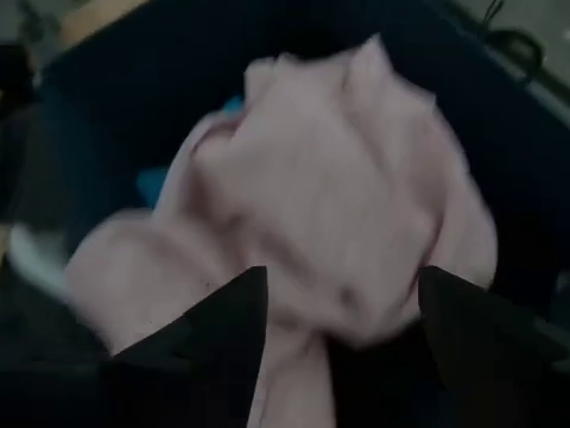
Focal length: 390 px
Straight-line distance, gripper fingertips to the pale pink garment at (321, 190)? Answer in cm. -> about 12.5 centimeters
